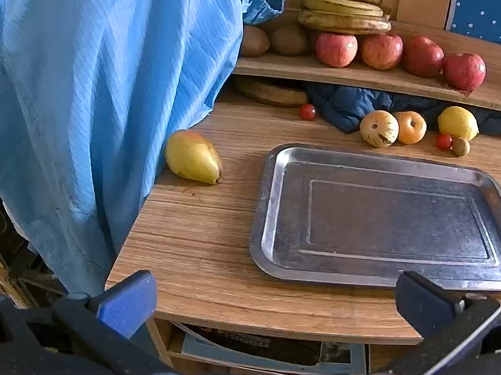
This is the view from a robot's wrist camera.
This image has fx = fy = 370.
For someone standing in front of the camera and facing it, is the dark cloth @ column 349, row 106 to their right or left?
Left
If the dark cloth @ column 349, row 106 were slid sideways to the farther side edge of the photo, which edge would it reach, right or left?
Left
